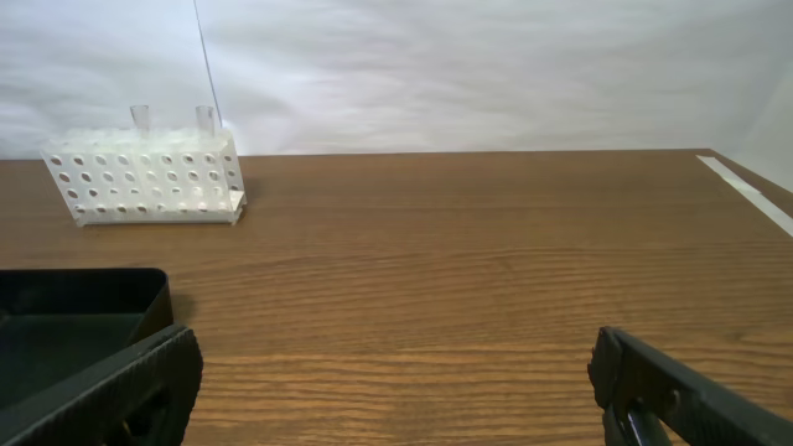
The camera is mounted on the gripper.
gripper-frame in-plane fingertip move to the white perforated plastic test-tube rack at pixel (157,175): left by 25.9 centimeters, down by 8.2 centimeters
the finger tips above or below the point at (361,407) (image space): above
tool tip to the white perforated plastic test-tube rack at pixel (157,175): 42.5 centimeters
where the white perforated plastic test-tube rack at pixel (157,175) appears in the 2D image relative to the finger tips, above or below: above
